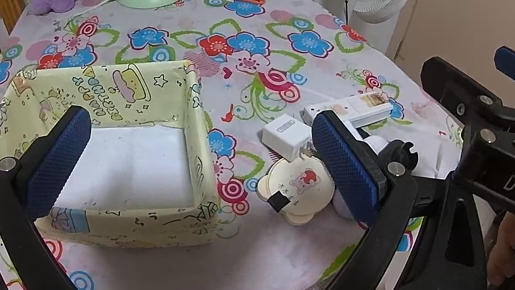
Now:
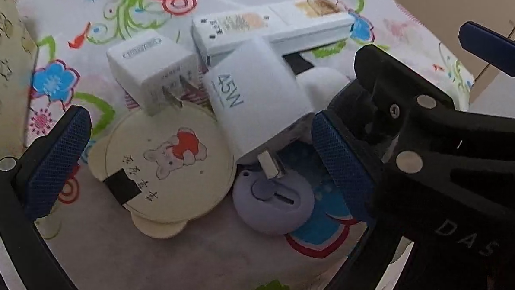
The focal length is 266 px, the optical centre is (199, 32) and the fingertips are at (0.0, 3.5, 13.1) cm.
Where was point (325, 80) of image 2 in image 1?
[376, 142]
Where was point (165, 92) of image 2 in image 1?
[300, 150]
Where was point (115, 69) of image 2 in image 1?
[268, 138]
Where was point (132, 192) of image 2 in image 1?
[285, 202]
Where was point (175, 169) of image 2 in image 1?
[306, 189]
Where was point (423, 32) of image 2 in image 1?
[437, 109]
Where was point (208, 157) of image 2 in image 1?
[321, 182]
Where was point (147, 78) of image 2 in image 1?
[296, 143]
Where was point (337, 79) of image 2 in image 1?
[381, 142]
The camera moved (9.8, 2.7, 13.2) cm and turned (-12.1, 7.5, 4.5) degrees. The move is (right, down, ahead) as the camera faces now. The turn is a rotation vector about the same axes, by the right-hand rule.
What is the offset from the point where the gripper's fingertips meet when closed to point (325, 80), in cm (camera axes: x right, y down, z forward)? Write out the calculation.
Same point in image 1: (376, 142)
Lens distortion: too large to triangulate
Estimated depth: about 15.5 cm
Right of the camera: about 8.0 cm
Down from the camera: about 3.1 cm
From the fingertips = (right, down, depth) - fingertips = (8.0, 3.1, 15.5) - (0.0, 3.5, 13.1) = (8.0, -0.4, 2.4) cm
If I closed now, would that point be between the fingertips? no
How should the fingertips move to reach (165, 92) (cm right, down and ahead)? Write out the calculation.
Same point in image 1: (300, 150)
Lens distortion: too large to triangulate
Estimated depth: about 14.7 cm
Right of the camera = (x - centre x) * depth / focal length = (165 - 199) * 14.7 / 266 = -1.9 cm
Down from the camera = (y - centre y) * depth / focal length = (92 - 32) * 14.7 / 266 = 3.3 cm
From the fingertips = (right, down, depth) - fingertips = (-1.9, 3.3, 14.7) - (0.0, 3.5, 13.1) = (-1.9, -0.2, 1.6) cm
If I closed now, would that point be between the fingertips? no
